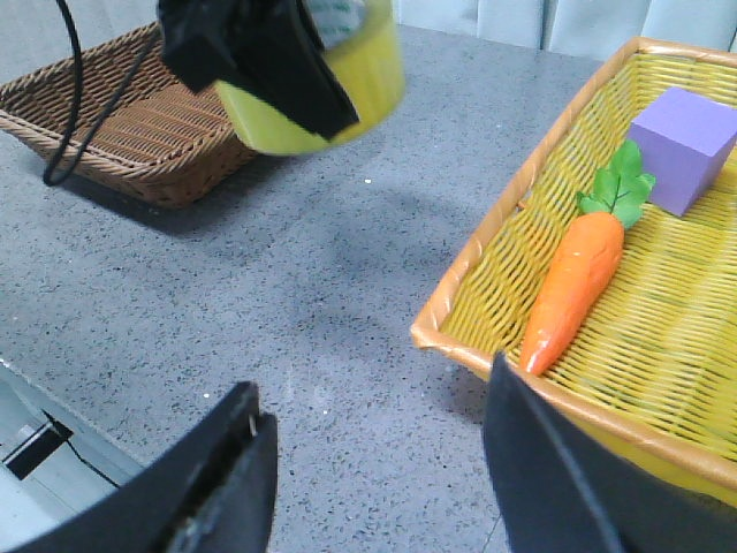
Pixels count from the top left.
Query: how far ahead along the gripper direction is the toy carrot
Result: Approx. 8.9 inches.
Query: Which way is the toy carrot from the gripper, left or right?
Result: For the toy carrot, it's right.
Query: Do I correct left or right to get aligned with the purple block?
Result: Right.
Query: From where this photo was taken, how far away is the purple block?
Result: Somewhere near 15.7 inches.
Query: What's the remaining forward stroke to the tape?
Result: 8.3 inches in the pointing direction.
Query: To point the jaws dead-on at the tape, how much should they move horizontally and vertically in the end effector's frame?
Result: Go 0.3 inches to the left and 2.1 inches up.
